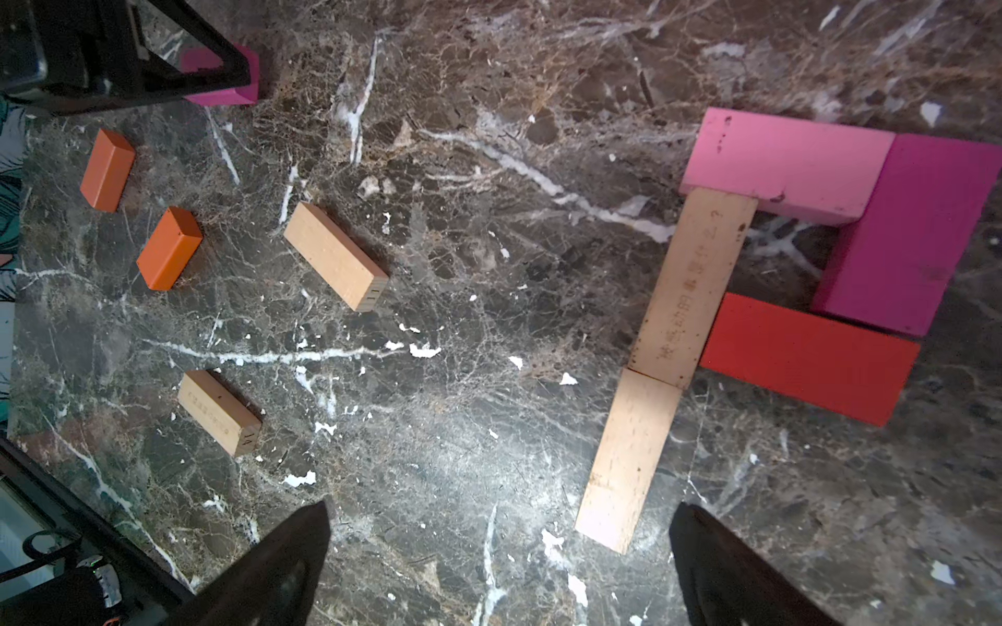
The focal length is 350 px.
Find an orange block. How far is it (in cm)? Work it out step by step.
Pixel: (112, 155)
Edges: (95, 208), (120, 134)
Size in the image = √((120 - 95)² + (208 - 134)²) = 78 px
Real size ≈ 6.5 cm
Depth = focal length × real size / size in the image = 350 × 6.5 / 78 = 29.2 cm
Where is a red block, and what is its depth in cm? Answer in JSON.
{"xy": [840, 366], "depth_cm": 12.7}
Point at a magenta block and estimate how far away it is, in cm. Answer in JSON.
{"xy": [238, 94], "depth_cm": 23.0}
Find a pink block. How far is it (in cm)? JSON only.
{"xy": [805, 166], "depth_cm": 12.9}
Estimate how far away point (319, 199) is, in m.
0.235
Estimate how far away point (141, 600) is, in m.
0.308
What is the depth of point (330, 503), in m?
0.239
